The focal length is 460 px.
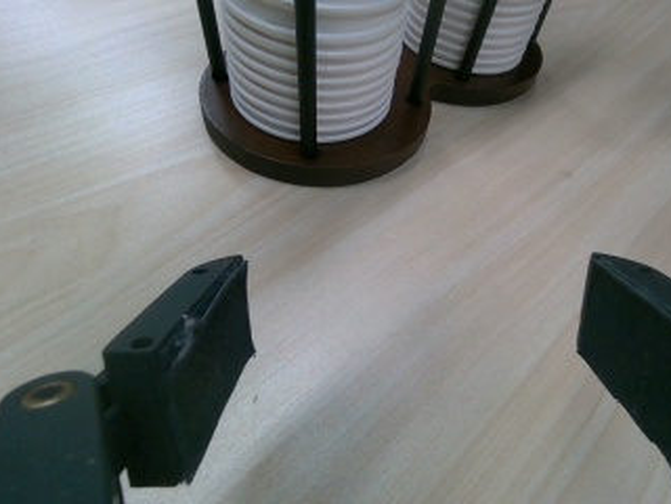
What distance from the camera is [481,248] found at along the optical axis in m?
0.180

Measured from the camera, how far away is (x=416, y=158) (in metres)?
0.209

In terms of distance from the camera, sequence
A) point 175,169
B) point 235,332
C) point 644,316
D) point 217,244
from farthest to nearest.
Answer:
point 175,169 → point 217,244 → point 235,332 → point 644,316

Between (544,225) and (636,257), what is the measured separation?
0.041 meters

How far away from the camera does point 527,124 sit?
0.771ft

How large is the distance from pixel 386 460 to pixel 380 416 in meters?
0.013

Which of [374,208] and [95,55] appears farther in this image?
[95,55]

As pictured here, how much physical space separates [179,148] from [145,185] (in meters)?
0.025

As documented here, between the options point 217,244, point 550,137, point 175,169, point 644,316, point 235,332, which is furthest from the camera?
point 550,137

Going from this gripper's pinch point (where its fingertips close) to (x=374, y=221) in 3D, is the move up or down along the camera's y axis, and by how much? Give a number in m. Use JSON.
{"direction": "up", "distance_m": 0.020}

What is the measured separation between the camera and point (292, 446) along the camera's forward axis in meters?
0.130

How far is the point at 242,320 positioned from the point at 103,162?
137 millimetres

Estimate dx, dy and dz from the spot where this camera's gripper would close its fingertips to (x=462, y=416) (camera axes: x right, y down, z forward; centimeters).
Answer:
(2.1, 4.3, 2.6)

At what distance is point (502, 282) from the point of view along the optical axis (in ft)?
0.560

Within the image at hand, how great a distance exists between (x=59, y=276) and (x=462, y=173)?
0.164 meters

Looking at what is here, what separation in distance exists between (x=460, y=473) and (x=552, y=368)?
0.165 ft

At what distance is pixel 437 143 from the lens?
0.218m

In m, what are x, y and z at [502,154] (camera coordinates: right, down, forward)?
(0.082, -0.048, 0.217)

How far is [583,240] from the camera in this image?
18.7cm

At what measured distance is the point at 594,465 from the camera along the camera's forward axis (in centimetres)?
13.1

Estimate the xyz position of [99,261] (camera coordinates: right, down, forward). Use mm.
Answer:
(-81, 3, 163)

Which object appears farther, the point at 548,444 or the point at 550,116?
the point at 550,116

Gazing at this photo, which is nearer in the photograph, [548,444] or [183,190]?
[548,444]

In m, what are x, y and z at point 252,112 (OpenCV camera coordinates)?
(-0.034, -0.058, 0.191)

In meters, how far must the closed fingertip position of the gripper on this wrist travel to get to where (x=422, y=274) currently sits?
0.060

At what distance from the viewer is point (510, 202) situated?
0.649 ft

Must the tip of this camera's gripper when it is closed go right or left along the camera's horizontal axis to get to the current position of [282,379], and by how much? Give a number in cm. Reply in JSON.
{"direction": "left", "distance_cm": 3.5}
